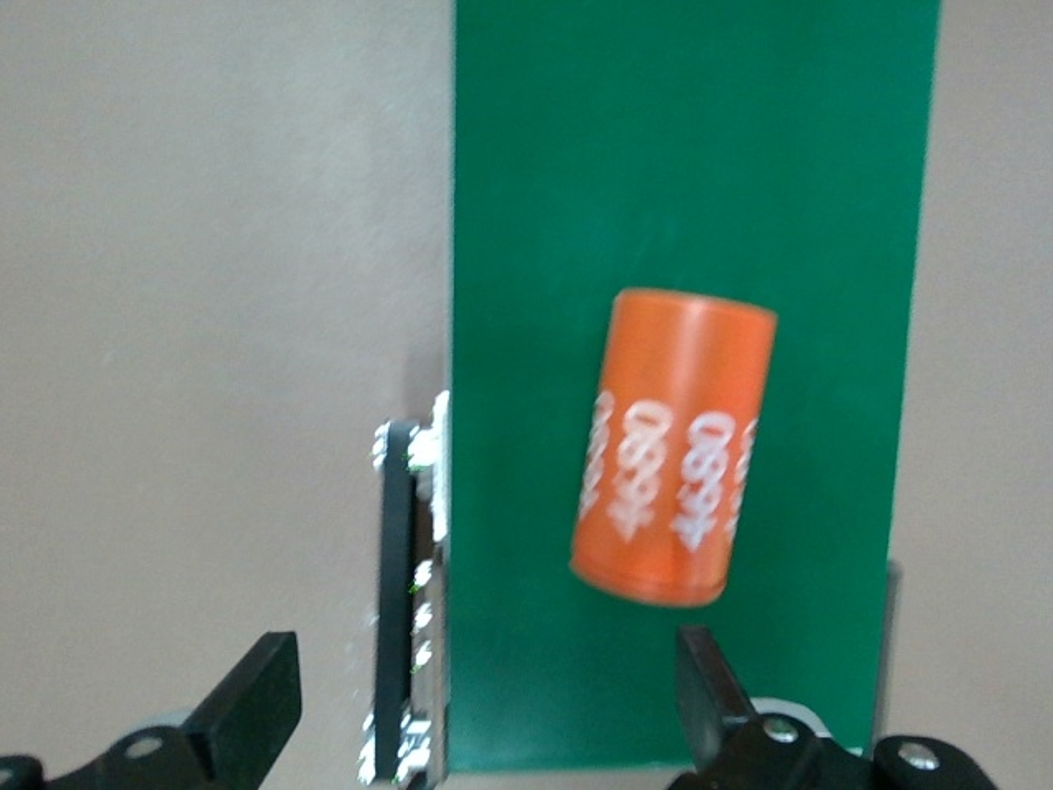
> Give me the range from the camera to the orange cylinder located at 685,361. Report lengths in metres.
About 0.177 metres.
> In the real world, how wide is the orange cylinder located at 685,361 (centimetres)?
I'd put it at 4.6 centimetres.
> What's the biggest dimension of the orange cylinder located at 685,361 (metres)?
It's 0.090 metres long.
